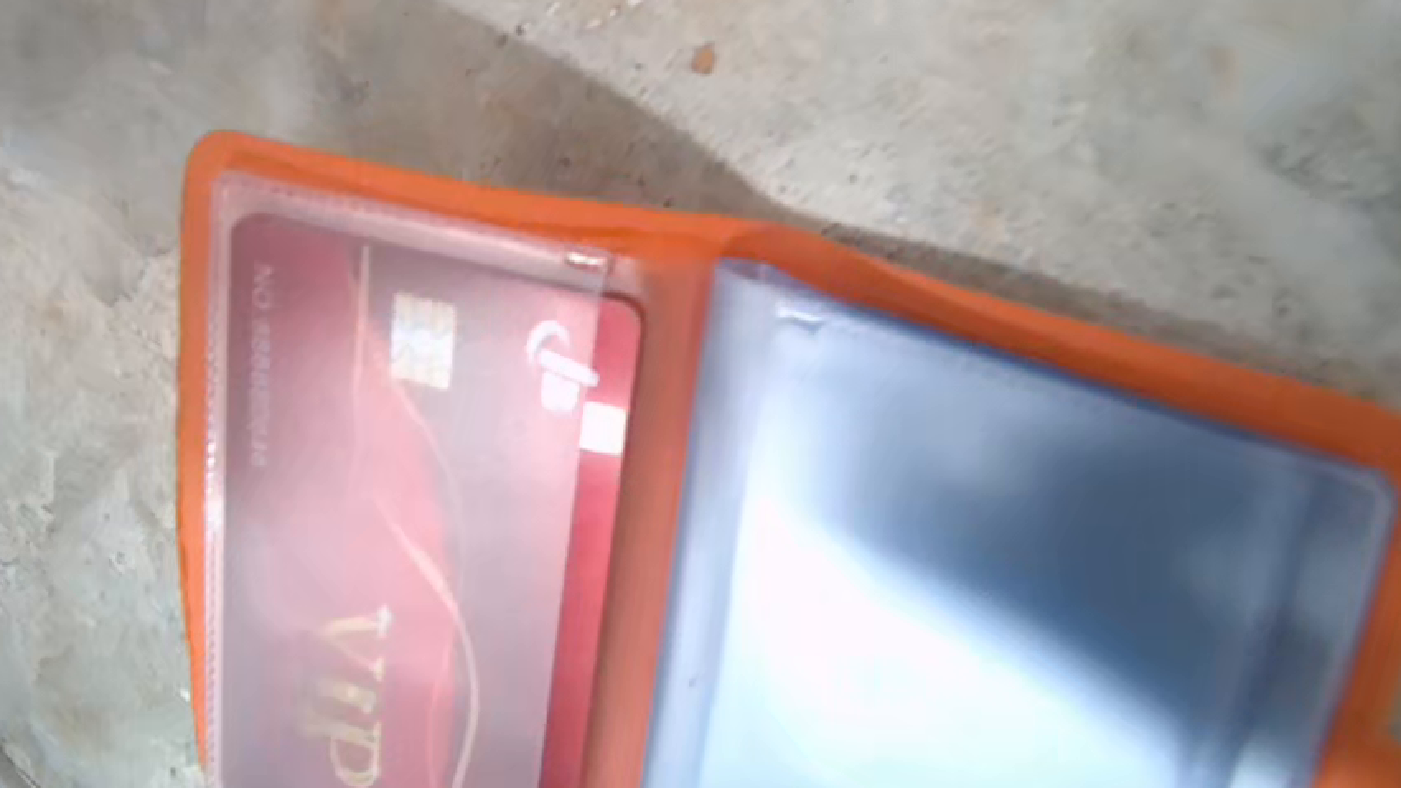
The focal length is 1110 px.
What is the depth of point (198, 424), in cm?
15.0
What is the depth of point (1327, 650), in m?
0.106
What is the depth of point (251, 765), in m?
0.161
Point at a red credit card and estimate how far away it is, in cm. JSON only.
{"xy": [424, 384], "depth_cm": 13.9}
